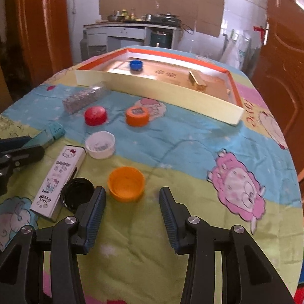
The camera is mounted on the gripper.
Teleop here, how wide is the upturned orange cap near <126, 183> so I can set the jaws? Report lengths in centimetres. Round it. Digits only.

3

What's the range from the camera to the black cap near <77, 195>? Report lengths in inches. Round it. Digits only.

5

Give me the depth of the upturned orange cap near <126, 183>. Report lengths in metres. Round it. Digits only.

0.13

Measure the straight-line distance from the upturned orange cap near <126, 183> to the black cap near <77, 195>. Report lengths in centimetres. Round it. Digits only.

4

